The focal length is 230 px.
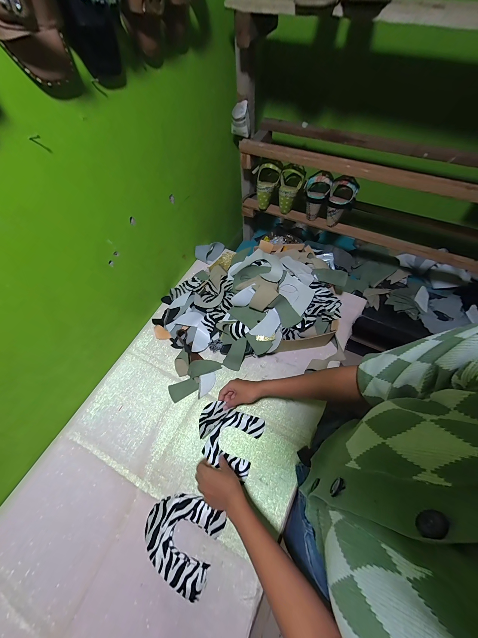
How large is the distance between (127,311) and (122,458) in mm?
391

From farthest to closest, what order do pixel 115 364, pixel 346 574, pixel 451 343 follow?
pixel 115 364, pixel 451 343, pixel 346 574

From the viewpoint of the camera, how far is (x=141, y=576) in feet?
1.568

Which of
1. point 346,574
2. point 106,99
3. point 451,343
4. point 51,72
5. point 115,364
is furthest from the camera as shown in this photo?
point 115,364

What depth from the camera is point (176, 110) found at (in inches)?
22.70

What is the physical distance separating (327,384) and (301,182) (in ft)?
2.241

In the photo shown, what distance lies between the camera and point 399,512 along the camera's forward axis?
198 mm

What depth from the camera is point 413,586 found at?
16.6cm

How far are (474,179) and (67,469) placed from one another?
4.717ft

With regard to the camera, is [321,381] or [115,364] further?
[115,364]

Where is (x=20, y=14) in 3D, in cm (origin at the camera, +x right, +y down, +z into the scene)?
(-24.4, -34.0, 25.7)

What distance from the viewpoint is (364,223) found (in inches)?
39.71

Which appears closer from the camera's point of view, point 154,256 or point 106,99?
point 106,99

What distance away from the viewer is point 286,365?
689 millimetres

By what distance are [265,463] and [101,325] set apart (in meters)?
0.549

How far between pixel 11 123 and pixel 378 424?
618 millimetres

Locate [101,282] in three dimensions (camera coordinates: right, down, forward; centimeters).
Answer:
(-32.9, -8.7, 55.0)

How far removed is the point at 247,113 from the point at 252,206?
0.281 meters

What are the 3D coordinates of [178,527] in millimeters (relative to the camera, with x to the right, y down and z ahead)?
(-135, 465, 514)

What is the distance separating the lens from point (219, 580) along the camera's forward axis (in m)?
0.473

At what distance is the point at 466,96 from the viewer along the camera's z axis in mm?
657

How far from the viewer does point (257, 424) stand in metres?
0.611

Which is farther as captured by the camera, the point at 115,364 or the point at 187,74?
the point at 115,364
